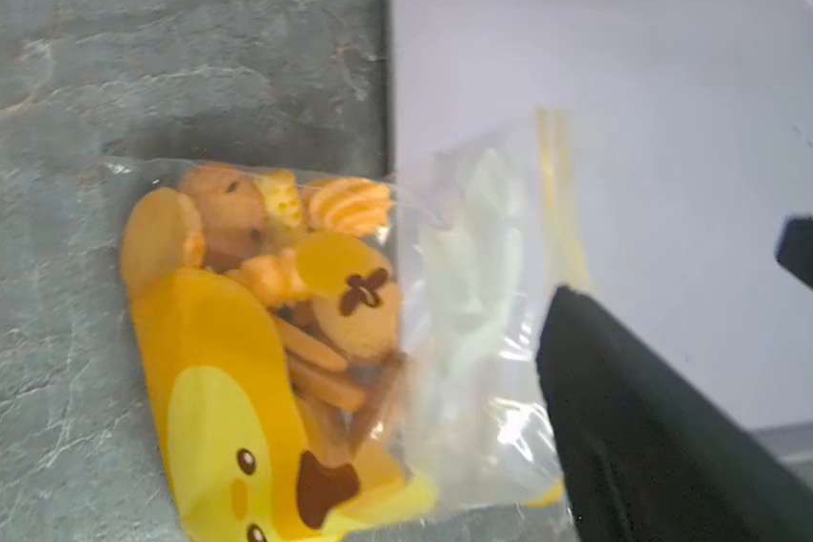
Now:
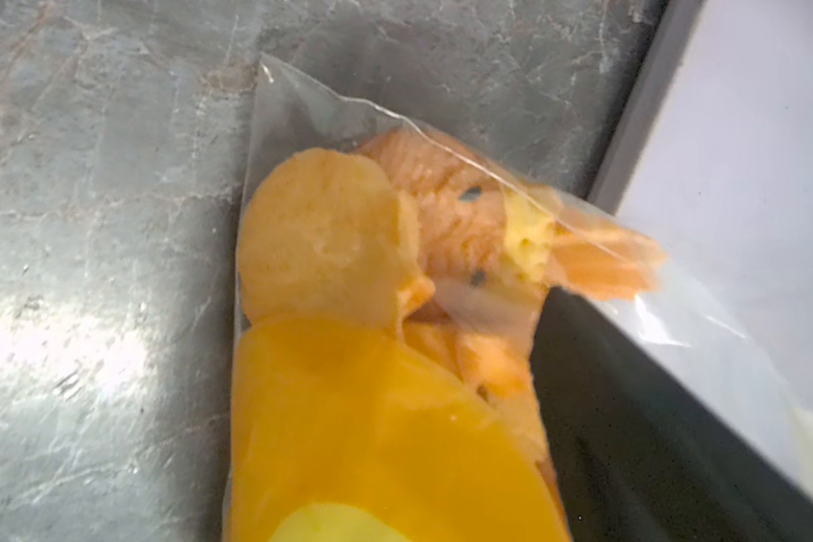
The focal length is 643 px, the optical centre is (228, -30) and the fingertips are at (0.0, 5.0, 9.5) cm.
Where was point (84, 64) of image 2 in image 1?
[7, 192]
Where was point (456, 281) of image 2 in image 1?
[244, 239]
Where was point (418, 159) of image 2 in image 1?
[202, 180]
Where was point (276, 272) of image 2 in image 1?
[141, 271]
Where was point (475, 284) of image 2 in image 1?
[256, 238]
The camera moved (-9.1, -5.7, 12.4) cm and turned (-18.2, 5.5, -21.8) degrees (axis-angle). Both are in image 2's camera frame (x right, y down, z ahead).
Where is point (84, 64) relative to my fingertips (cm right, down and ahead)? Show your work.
Match in image 1: (7, 192)
Lens distortion: small, but non-square pixels can throw off triangulation
Estimated depth ~ 12.5 cm
Right of the camera = (x - centre x) * depth / focal length = (84 - 228) * 12.5 / 643 = -2.8 cm
Down from the camera = (y - centre y) * depth / focal length = (64 - (-30)) * 12.5 / 643 = 1.8 cm
Offset = (right, down, depth) - fingertips = (-2.8, 1.8, 12.5) - (0.0, 5.0, 9.5) = (-2.8, -3.2, 3.0) cm
Would closing now pinch that exact spot? no
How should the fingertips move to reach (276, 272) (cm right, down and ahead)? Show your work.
Match in image 1: (141, 271)
Lens distortion: small
With the camera's turn undone = (141, 271) rotated by (18.2, -5.5, 21.8) degrees = (24, -4)
Disparity in y = -4 - 272 = -276 px
Pixels from centre = -4 - (-30) = 26 px
Depth = (focal length * move down - pixels from centre * move ahead) / disparity = (643 * (-5.7) - 26 * 12.4) / (-276) = (-3665.1 - 322.4) / (-276) = -3987.5 / (-276) = 14.4 cm
Right of the camera ~ 1.1 cm
Down from the camera ~ 6.4 cm
Offset = (right, down, depth) - fingertips = (1.1, 6.4, 14.4) - (0.0, 5.0, 9.5) = (1.1, 1.4, 4.9) cm
Would closing now pinch that exact spot? no
